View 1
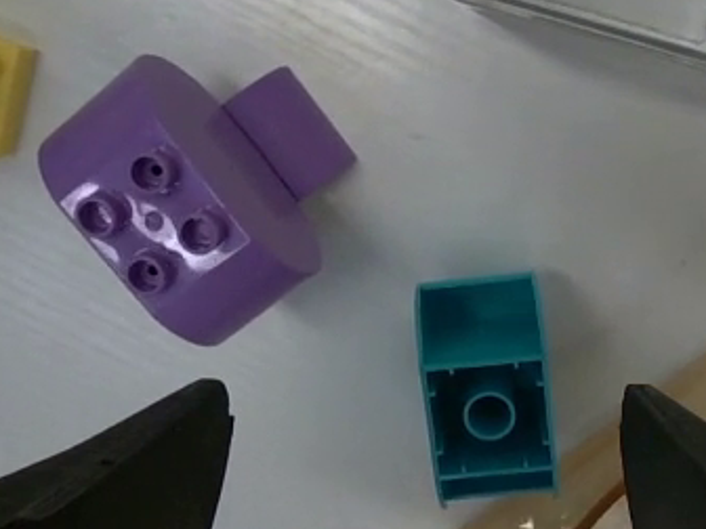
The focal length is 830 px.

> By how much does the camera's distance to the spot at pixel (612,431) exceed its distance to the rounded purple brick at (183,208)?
~58 mm.
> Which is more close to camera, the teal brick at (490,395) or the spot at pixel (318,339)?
The teal brick at (490,395).
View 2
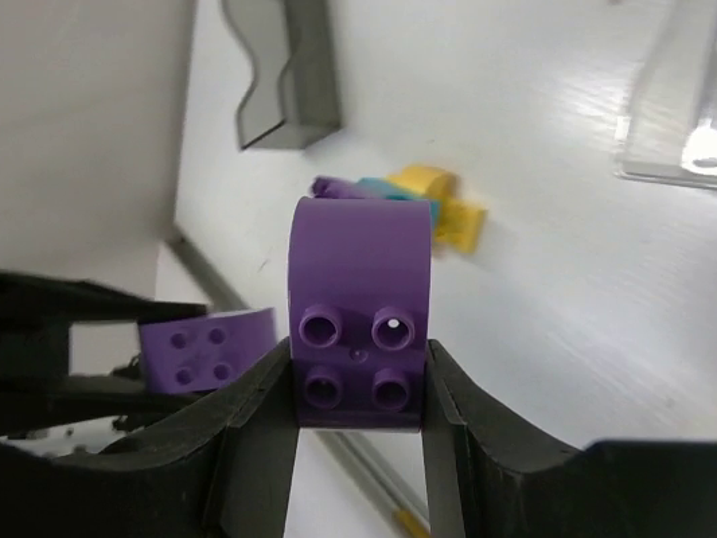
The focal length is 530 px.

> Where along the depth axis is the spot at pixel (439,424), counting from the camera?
~95 mm.
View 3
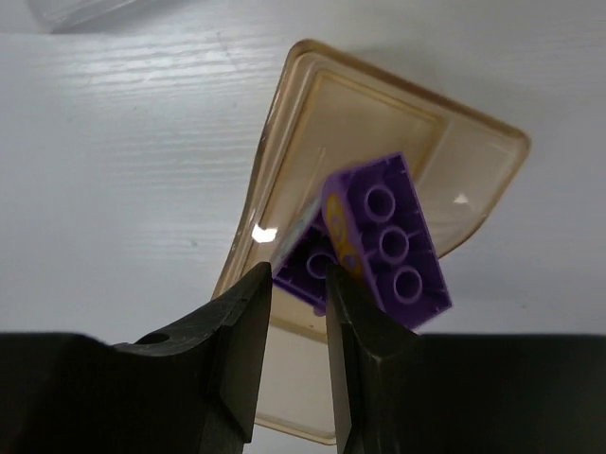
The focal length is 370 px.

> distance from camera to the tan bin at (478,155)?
~180 mm.
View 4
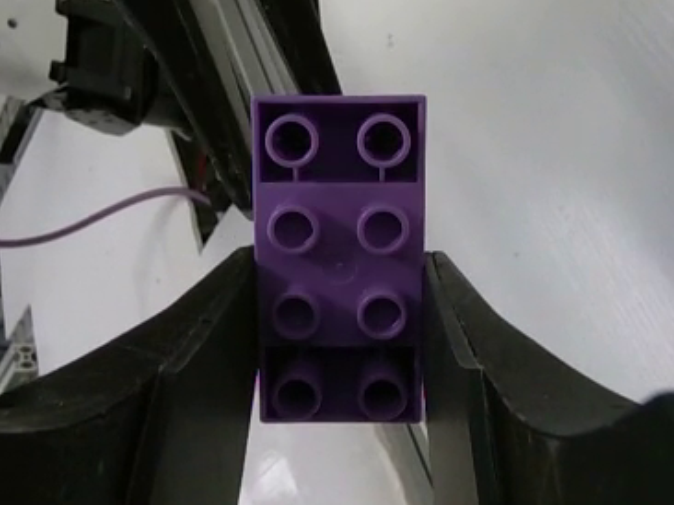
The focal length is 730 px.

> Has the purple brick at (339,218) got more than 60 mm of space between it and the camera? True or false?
True.
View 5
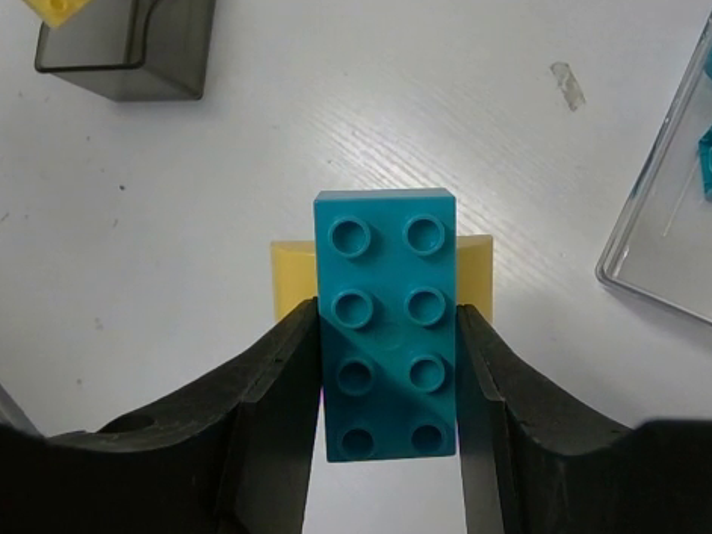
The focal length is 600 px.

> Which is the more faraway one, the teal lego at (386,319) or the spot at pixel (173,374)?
The spot at pixel (173,374).
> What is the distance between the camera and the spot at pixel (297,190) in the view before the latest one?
~127 mm.
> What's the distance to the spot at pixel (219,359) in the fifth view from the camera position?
~381 mm.
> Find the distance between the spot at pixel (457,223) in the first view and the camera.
~233 mm.
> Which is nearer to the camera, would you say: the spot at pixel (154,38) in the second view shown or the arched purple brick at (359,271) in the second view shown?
The arched purple brick at (359,271) in the second view shown.
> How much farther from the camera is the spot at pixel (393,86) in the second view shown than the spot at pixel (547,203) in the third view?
223 mm.
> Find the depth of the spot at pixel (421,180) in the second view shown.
~364 mm.
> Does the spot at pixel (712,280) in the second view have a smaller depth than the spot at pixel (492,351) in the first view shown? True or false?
False.
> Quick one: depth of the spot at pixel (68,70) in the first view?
~239 mm.
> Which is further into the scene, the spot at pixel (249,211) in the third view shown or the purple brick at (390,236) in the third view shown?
The spot at pixel (249,211) in the third view shown.
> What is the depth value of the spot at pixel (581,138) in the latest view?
~315 mm.
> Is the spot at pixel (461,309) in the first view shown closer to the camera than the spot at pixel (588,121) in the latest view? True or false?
True.
